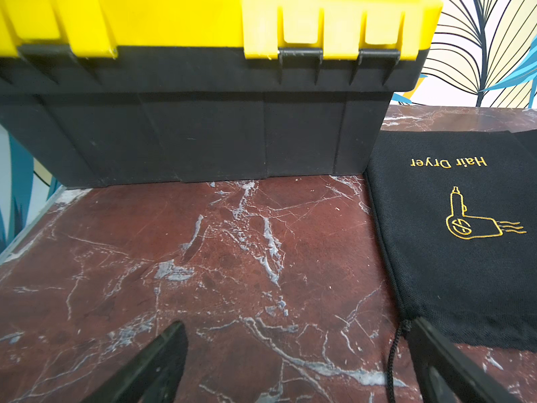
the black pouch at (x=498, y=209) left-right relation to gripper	right
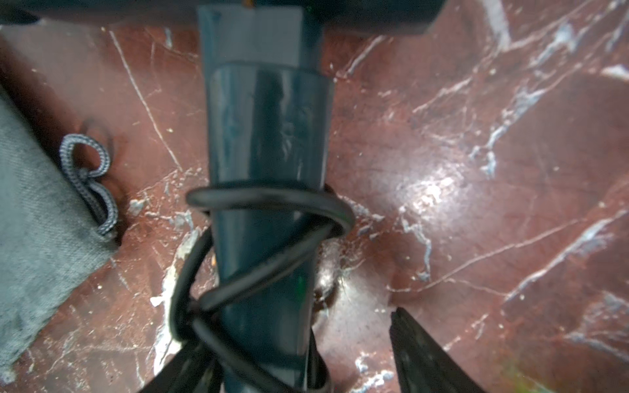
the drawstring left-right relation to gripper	left
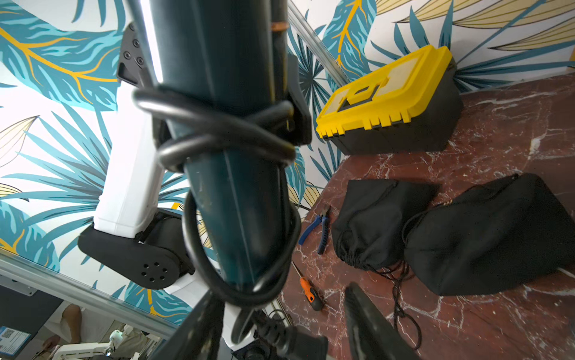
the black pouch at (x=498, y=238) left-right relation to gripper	right
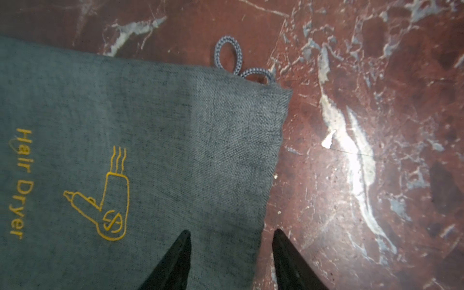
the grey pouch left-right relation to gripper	left
